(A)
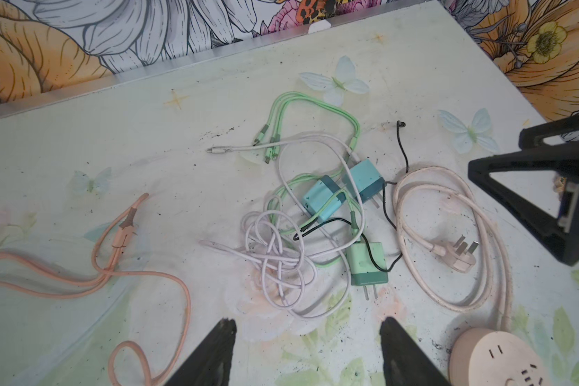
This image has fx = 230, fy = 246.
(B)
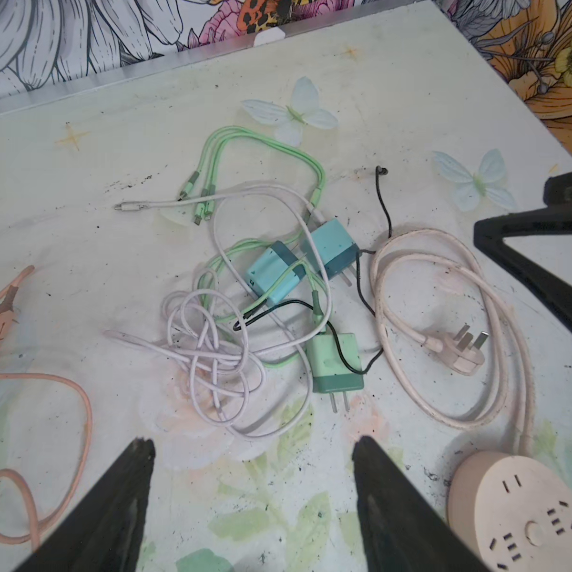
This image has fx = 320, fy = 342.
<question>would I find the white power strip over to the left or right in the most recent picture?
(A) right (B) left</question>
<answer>(A)</answer>
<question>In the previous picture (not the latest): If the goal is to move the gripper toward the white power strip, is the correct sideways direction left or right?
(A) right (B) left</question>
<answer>(A)</answer>
